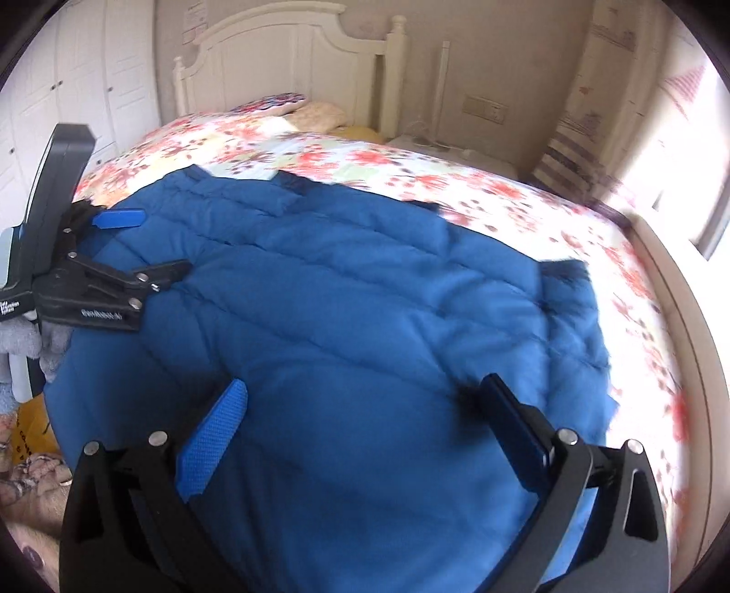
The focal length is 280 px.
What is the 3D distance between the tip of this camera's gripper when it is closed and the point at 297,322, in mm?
42

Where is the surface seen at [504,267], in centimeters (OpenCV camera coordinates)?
(9.4, -2.2, 17.2)

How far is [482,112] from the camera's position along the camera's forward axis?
0.875 m

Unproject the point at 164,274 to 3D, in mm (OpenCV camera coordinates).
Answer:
(-133, -17, 153)

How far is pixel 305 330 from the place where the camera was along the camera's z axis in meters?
0.128

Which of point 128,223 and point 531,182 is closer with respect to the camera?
point 128,223

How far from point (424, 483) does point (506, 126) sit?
122.3 centimetres

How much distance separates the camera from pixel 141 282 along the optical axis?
13.5cm

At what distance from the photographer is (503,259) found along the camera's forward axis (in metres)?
0.176

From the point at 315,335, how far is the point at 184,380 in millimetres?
70

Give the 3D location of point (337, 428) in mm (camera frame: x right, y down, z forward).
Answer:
(-11, 50, 100)

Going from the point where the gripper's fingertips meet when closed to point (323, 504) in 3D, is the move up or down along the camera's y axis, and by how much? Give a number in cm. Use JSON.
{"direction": "down", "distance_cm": 3.8}

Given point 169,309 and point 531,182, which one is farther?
point 531,182

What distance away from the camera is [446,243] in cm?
17.9

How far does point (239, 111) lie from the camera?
2.783ft

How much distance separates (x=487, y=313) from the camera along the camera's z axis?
0.467 feet

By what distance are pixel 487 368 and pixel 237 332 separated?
0.120 metres

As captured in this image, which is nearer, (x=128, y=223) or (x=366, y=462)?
(x=366, y=462)

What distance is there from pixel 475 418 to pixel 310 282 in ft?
0.343

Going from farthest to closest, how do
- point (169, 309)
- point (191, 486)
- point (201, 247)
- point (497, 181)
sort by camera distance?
point (497, 181) → point (201, 247) → point (169, 309) → point (191, 486)

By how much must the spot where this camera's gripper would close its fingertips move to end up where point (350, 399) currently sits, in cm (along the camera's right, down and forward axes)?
(-0.7, 0.3, -2.1)

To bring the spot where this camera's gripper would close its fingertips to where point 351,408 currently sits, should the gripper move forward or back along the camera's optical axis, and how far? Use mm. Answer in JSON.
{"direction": "back", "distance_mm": 23}

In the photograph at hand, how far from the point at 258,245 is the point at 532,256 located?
0.285 m

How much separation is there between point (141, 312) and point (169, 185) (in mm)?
216

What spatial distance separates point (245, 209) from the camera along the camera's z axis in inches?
8.32

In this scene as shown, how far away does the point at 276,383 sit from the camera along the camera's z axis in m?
0.111

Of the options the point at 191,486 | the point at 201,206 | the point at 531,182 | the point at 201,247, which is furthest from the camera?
the point at 531,182
